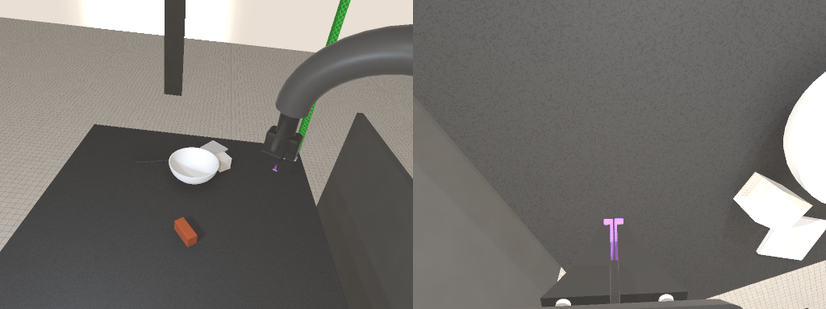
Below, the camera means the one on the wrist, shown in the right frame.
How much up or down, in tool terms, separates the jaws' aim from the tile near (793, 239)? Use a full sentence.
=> In the tool frame, the tile near (793, 239)'s up/down displacement from the approach line is 0.109m down.
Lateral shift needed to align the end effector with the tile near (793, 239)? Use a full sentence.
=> The horizontal offset in the image from the tool tip to the tile near (793, 239) is 0.234m right.
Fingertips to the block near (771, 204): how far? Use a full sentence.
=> The distance separating the block near (771, 204) from the fingertips is 0.167m.
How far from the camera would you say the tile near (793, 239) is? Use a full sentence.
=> Along the camera's viewing axis, the tile near (793, 239) is 0.261m out.
